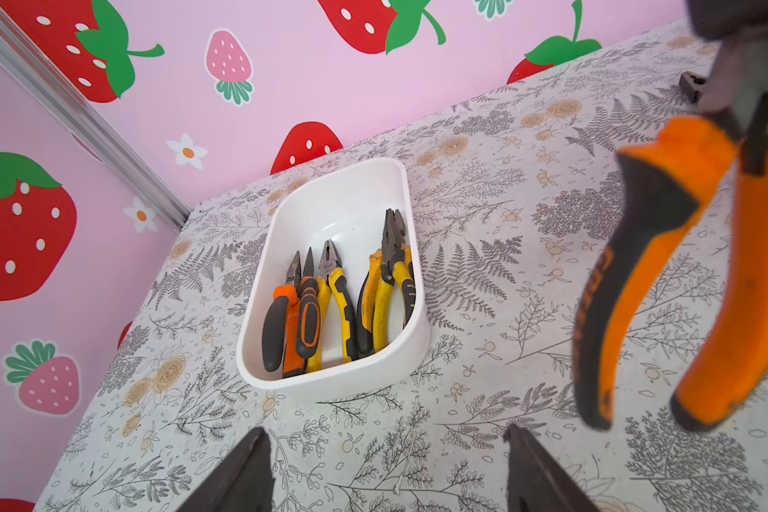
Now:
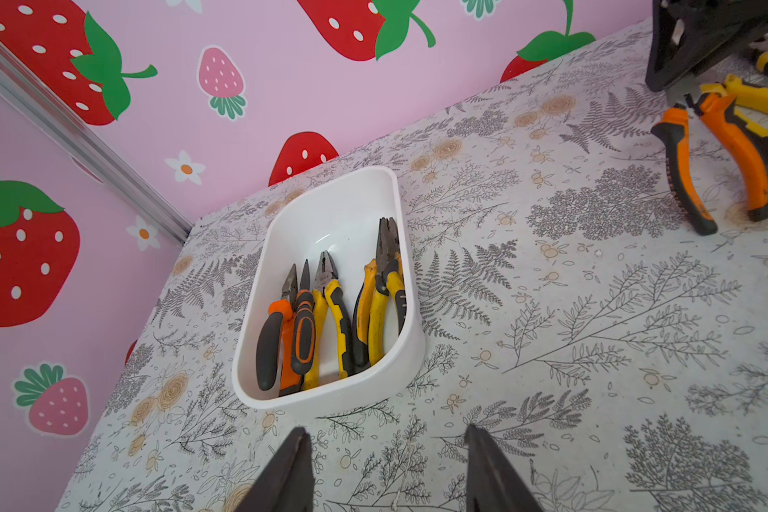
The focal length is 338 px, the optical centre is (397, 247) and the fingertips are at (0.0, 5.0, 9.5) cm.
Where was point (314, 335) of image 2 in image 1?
[319, 321]
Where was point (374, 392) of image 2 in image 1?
[377, 379]
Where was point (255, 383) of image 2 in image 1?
[261, 364]
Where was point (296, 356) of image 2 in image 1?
[302, 340]
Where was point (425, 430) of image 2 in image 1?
[429, 417]
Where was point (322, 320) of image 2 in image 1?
[326, 307]
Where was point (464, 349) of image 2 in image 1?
[468, 340]
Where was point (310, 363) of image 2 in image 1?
[315, 348]
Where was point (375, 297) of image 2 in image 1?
[380, 286]
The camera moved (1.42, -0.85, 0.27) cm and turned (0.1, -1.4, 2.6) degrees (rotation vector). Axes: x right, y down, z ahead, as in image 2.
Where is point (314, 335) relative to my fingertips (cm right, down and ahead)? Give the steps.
Same point in image 1: (319, 321)
Lens distortion: small
Without the rotation = (319, 321) rotated by (-0.1, 1.4, -2.6) degrees = (331, 324)
Parallax in x = 331 − 314 = 17 px
Pixels from centre = 331 − 397 = -66 px
Depth = (focal length × move right − pixels from centre × move ahead) ÷ parallax = (338 × 1.42 − (-66) × 0.27) ÷ 17 = (479.96 − (-17.82)) ÷ 17 = 497.78 ÷ 17 = 29.3 cm
Right of the camera ≈ -7.2 cm
Down from the camera ≈ 7.1 cm
Offset = (right, down, depth) − fingertips = (-7.2, 7.1, 29.3) − (0.0, 5.0, 9.5) = (-7.2, 2.1, 19.8) cm
If I closed now, would that point be between the fingertips? no
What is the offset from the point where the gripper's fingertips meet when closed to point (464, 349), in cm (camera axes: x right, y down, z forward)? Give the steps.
Same point in image 1: (468, 340)
Lens distortion: small
Without the rotation = (468, 340) rotated by (-0.1, 1.4, -2.6) degrees = (481, 338)
Parallax in x = 481 − 464 = 17 px
Pixels from centre = 481 − 397 = 84 px
Depth = (focal length × move right − pixels from centre × move ahead) ÷ parallax = (338 × 1.42 − 84 × 0.27) ÷ 17 = (479.96 − 22.68) ÷ 17 = 457.28 ÷ 17 = 26.9 cm
Right of the camera ≈ 5.3 cm
Down from the camera ≈ 7.6 cm
Offset = (right, down, depth) − fingertips = (5.3, 7.6, 26.9) − (0.0, 5.0, 9.5) = (5.3, 2.6, 17.4) cm
If I closed now, would that point be between the fingertips? no
